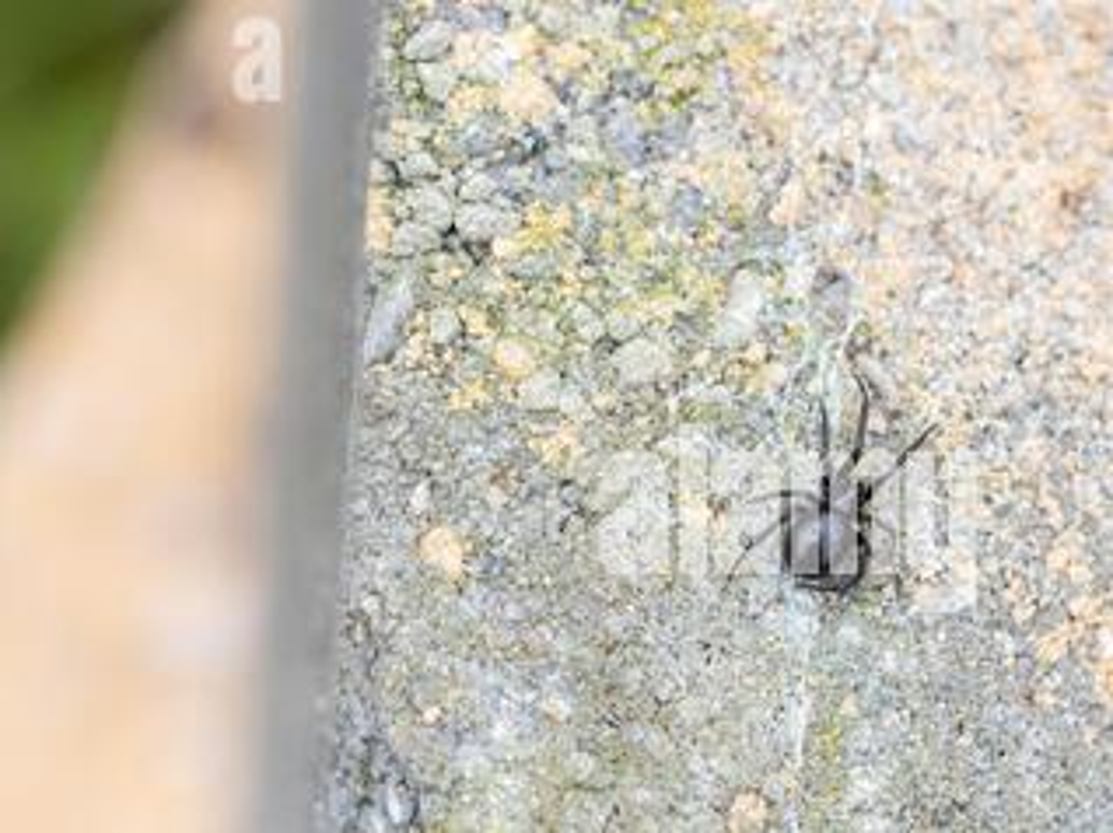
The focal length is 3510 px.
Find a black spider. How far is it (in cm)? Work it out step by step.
Pixel: (831, 512)
Edge pixels: (796, 582), (866, 383)
Span in pixels = sqrt((866 - 796)^2 + (582 - 383)^2) = 211 px
Actual span: about 1.9 cm
Distance = focal length * actual span / span in pixels = 3510 * 1.9 / 211 = 31.6 cm
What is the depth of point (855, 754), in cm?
31.5
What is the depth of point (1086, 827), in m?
0.317
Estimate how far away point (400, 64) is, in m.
0.317
